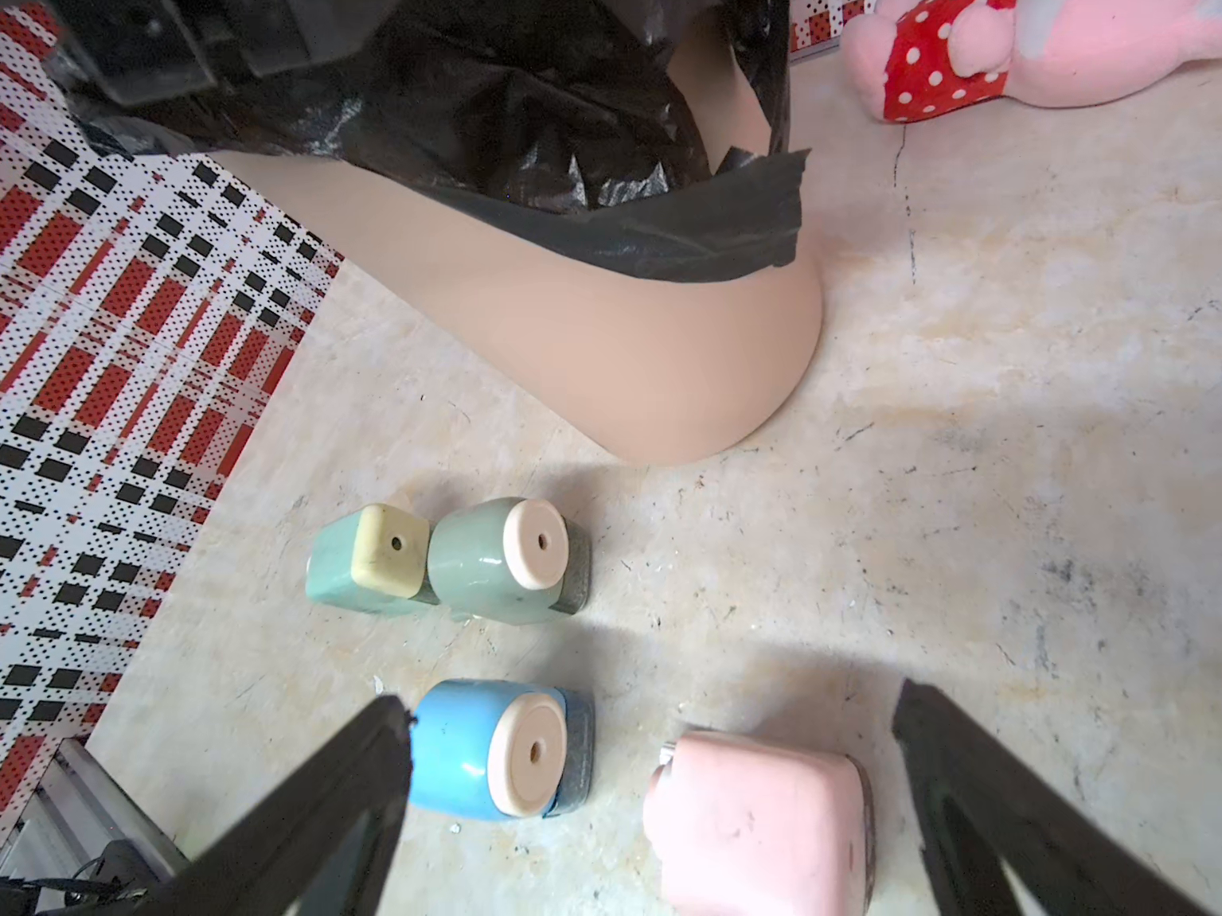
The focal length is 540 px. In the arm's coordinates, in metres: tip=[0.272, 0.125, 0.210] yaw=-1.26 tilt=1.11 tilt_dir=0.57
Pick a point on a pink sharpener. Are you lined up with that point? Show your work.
Pink sharpener: pixel (755, 820)
Spot straight below the gripper: (813, 772)
Offset right in the image ≈ -0.022 m
Offset up in the image ≈ -0.014 m
Image right, in the arm's axes = (cos(yaw), sin(yaw)) = (cos(-1.26), sin(-1.26)) = (0.306, -0.952)
Image up, in the arm's axes = (-sin(yaw), cos(yaw)) = (0.952, 0.306)
Move = offset right · image right + offset up · image up = -0.022 · (0.306, -0.952) + (-0.014) · (0.952, 0.306) = (-0.020, 0.017) m
Goal = tip + move = (0.272, 0.125) + (-0.020, 0.017) = (0.252, 0.142) m
Distance to move = √((-0.020)² + 0.017²) = 0.026 m
Lined up (within 0.02 m)? 0.026 ≥ 0.02, so no
